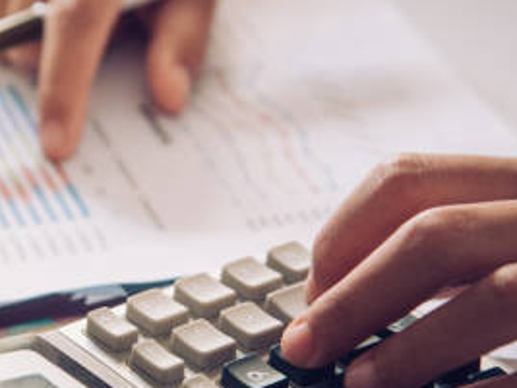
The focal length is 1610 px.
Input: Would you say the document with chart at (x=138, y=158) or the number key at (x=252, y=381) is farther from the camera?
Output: The document with chart.
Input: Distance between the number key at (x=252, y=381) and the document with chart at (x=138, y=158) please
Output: 13.1 cm.
